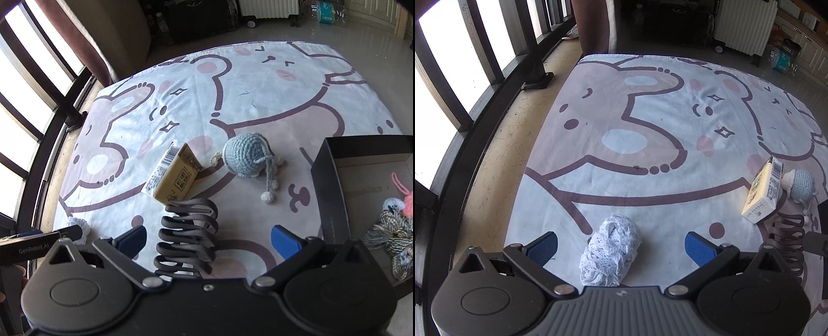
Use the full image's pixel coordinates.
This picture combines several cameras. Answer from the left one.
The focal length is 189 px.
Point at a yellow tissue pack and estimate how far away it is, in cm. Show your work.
Location: (175, 178)
Opposite edges: (157, 201), (190, 149)
Size in the image = √((190 - 157)² + (201 - 149)²) = 62 px
Real size ≈ 7.7 cm
Distance from the camera = focal length · real size / size in the image = 189 · 7.7 / 62 = 23.5 cm
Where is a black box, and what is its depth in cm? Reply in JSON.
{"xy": [328, 206], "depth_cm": 17.0}
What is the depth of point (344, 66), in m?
0.31
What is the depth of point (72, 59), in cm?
48.0
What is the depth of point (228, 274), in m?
0.20
